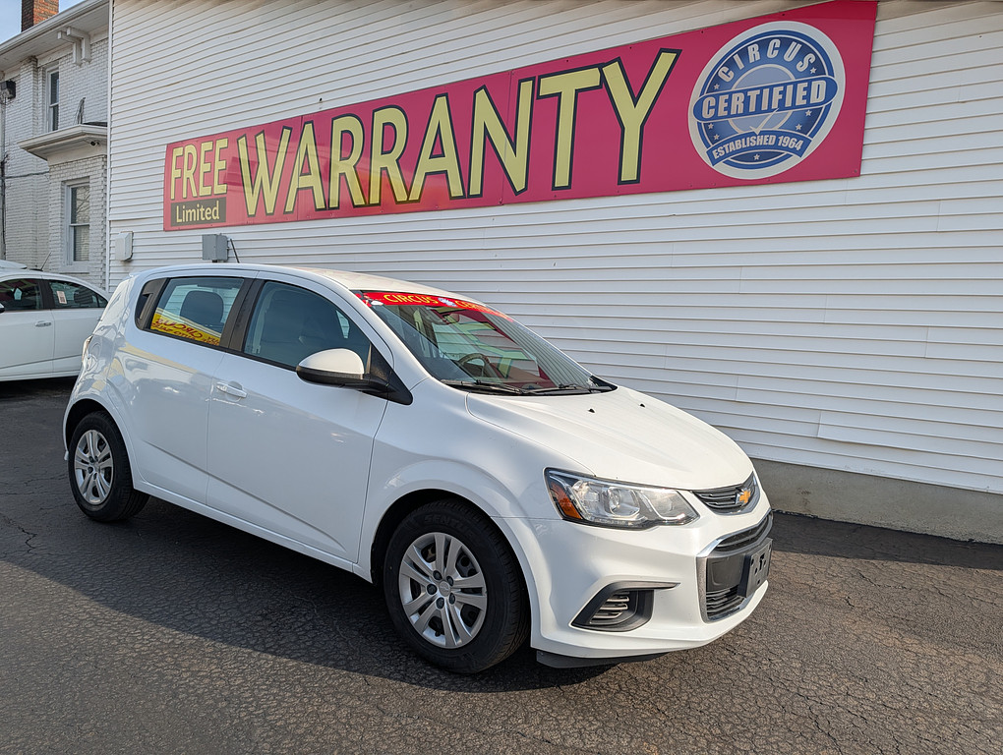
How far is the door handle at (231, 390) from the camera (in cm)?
321.9
